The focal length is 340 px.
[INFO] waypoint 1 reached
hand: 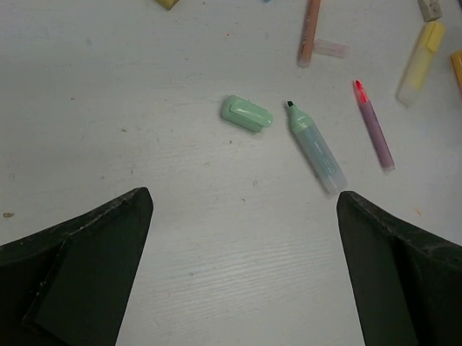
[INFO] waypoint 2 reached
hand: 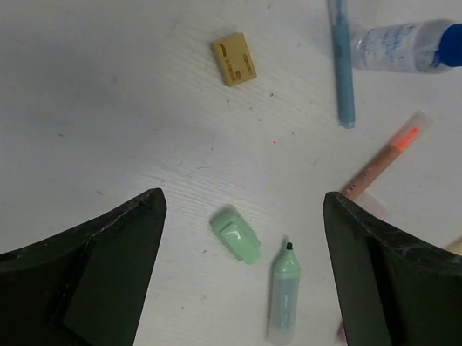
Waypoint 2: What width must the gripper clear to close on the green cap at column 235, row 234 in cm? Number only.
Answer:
2.5
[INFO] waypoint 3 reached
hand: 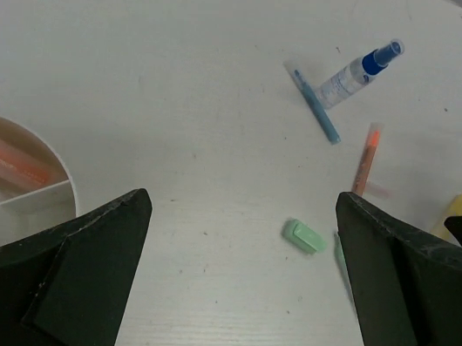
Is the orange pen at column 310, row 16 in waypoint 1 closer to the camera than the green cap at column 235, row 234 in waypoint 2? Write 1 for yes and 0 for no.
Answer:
0
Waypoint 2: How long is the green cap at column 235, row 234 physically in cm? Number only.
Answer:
5.1
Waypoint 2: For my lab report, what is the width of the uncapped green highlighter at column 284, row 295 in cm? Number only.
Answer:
2.3
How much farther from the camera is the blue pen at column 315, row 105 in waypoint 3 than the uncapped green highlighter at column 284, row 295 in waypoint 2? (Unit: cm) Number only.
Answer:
12.9
